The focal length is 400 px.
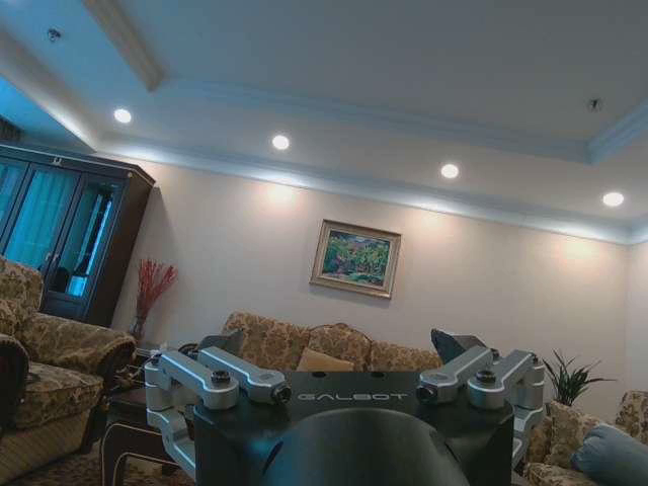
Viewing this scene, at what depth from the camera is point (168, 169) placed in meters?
4.14

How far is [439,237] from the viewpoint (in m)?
3.90

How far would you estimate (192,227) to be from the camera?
13.071 ft

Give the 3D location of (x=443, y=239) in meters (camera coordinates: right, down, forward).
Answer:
(1.228, -0.064, 3.894)

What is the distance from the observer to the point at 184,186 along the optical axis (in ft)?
13.42

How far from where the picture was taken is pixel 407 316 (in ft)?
12.25

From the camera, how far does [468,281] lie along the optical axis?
12.437 ft

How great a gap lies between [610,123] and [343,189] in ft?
7.27

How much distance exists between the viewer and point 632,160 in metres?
2.86

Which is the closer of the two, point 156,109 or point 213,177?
point 156,109

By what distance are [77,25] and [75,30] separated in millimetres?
70

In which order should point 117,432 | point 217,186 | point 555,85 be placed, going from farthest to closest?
point 217,186, point 555,85, point 117,432

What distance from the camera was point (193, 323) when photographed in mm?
3752

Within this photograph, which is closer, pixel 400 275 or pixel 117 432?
pixel 117 432

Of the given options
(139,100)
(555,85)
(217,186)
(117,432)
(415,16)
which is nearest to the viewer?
(117,432)

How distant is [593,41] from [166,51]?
269.0 cm

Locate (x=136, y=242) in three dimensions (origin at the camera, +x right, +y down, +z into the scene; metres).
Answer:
(-1.833, -0.034, 3.960)

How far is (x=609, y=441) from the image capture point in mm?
1944

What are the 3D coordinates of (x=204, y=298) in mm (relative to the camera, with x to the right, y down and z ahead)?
(-1106, 503, 3810)

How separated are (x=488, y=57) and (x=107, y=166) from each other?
3.27 meters

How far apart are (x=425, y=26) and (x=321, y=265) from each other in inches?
89.29

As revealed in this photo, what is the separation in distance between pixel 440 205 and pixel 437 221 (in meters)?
0.17

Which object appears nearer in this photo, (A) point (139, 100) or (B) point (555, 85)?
(B) point (555, 85)
